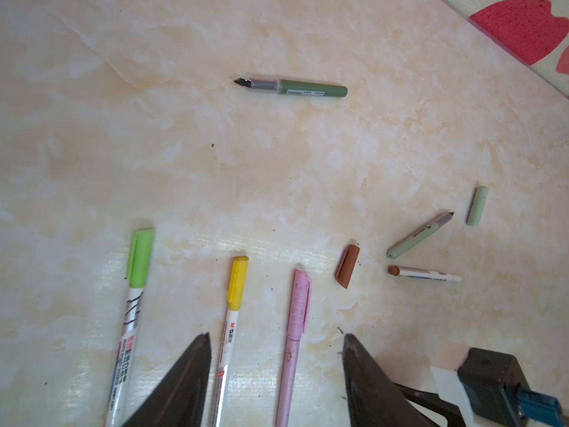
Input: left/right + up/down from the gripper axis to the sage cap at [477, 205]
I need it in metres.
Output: In the gripper frame, pointing the fingers straight at the sage cap at [477, 205] calls for a shift of 0.286 m to the right and 0.059 m down.
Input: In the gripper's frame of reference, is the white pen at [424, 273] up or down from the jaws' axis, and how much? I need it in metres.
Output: For the arm to point straight at the white pen at [424, 273], its up/down shift in gripper coordinates is 0.106 m down.
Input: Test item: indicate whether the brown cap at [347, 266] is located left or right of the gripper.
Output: The brown cap at [347, 266]? right.
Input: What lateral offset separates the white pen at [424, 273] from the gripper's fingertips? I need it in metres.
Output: From here, 0.181 m to the right.
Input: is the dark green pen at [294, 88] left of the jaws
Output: no
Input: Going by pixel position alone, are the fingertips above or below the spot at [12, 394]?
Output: In the picture, the fingertips are above the spot at [12, 394].
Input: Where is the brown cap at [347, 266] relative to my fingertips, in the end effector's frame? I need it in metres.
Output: The fingertips will meet the brown cap at [347, 266] after a gripper-frame move of 0.076 m to the right, 0.073 m down and 0.134 m forward.
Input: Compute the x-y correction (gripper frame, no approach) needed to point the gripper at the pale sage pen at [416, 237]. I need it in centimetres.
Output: The sideways and vertical offset from the gripper's axis to the pale sage pen at [416, 237] is 17.2 cm to the right and 7.0 cm down.
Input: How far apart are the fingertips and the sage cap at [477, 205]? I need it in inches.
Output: Looks like 14.8 in.
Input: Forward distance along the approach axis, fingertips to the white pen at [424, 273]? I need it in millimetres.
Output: I'd say 160 mm.
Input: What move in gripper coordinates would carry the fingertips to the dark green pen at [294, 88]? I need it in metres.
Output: The gripper should go 0.021 m to the right, 0.081 m up and 0.196 m forward.
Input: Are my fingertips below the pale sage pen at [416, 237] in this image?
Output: Yes.
